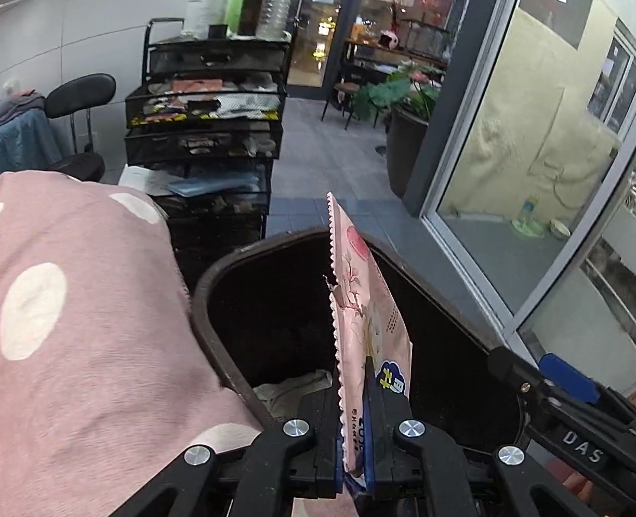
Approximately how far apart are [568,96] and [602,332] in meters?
1.38

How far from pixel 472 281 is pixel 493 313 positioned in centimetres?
18.9

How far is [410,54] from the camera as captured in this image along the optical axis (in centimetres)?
337.8

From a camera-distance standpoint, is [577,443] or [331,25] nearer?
[577,443]

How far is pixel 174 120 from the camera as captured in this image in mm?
535

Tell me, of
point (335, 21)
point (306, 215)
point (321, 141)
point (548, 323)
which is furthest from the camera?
point (335, 21)

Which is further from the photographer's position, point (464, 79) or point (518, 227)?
point (518, 227)

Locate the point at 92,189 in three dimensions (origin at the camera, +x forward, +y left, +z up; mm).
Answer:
(276, 245, 78)

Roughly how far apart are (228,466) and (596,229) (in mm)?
1093

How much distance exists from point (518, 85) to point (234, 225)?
4.726 ft

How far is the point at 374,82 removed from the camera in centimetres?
323.7

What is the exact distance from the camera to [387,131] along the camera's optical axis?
199.2 cm

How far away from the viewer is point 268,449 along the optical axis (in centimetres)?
6.6

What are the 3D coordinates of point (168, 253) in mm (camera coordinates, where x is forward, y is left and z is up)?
(292, 148, 8)

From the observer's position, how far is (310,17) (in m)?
3.24

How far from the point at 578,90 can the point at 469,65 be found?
0.83 meters

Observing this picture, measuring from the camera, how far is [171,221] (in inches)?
26.17

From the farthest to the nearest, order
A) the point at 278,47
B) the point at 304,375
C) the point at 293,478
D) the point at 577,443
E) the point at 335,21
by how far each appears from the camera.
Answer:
1. the point at 335,21
2. the point at 278,47
3. the point at 304,375
4. the point at 577,443
5. the point at 293,478

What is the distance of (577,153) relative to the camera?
1489 mm

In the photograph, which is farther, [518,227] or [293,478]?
[518,227]

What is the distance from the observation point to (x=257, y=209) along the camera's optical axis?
0.73 m

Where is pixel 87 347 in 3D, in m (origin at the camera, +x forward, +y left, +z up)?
(0.137, 0.129, -0.044)

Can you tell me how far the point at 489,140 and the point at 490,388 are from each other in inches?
58.77
